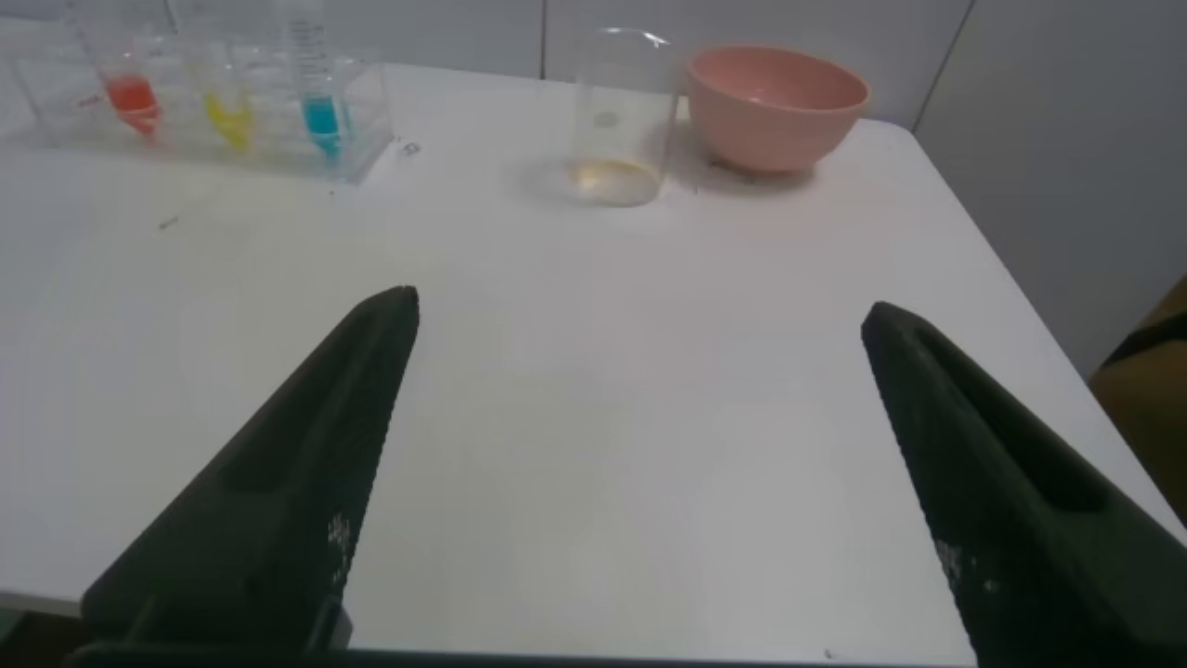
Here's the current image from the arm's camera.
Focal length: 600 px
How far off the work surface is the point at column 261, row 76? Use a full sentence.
The point at column 261, row 76 is 6 cm above the work surface.
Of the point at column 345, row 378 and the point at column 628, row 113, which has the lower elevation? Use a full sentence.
The one that's lower is the point at column 628, row 113.
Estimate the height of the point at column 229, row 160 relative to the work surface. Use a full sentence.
The point at column 229, row 160 is 0 cm above the work surface.
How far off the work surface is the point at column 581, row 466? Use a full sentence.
Relative to the work surface, the height of the point at column 581, row 466 is 0 cm.
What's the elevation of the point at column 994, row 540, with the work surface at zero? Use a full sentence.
Relative to the work surface, the height of the point at column 994, row 540 is 17 cm.
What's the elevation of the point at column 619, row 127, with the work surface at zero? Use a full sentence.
The point at column 619, row 127 is 3 cm above the work surface.
